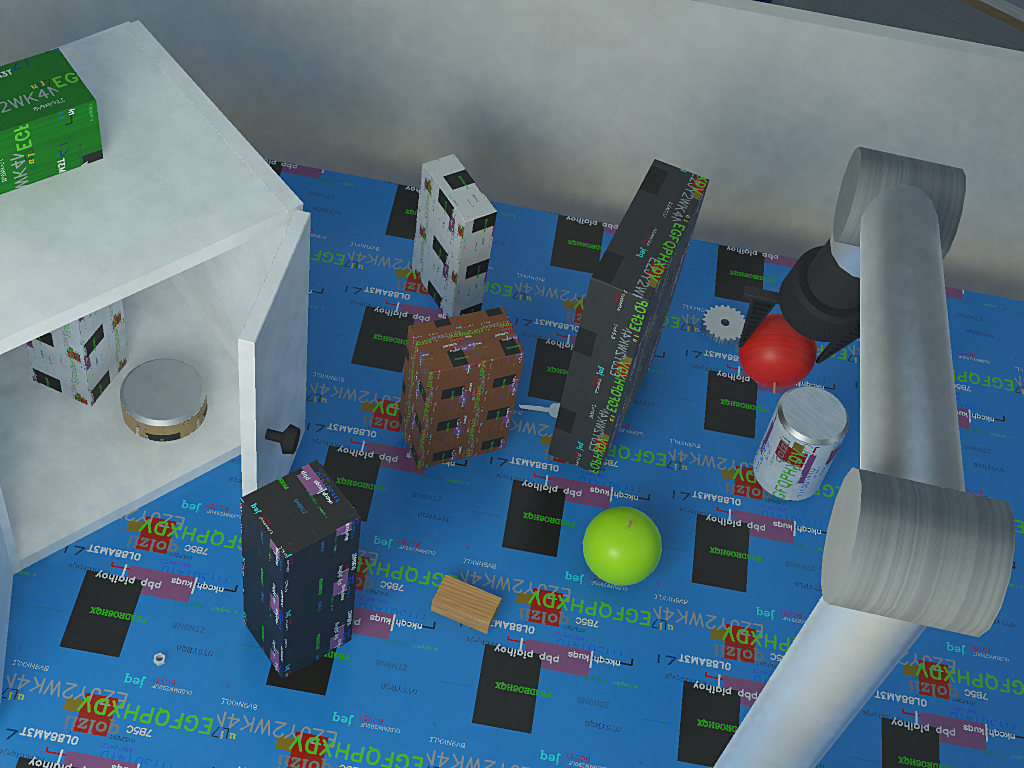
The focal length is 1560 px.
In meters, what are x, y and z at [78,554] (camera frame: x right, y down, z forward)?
(-0.416, 0.164, 1.494)

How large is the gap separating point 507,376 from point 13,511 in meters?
0.492

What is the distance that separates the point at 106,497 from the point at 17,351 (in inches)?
8.15

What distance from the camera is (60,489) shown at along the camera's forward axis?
1516 millimetres

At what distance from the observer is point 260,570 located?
134.3 centimetres

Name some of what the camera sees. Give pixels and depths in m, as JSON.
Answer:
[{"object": "box", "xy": [452, 236], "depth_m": 1.633}, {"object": "gear", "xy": [717, 324], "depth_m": 1.756}]

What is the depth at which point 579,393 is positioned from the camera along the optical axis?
1537 mm

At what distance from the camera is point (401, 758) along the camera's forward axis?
140.8cm

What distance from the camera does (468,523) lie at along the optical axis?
1.568 m

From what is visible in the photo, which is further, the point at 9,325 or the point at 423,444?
the point at 423,444

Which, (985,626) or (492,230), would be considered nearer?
(985,626)

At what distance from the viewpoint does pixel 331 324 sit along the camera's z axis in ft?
5.585

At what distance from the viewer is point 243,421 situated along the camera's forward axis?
1.347 m

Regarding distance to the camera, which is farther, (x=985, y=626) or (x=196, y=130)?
(x=196, y=130)

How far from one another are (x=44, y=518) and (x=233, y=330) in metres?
0.267

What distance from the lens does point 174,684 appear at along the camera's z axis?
56.08 inches

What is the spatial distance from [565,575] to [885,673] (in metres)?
0.672

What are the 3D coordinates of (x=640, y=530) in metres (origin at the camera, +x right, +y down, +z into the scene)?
(0.124, 0.141, 1.504)
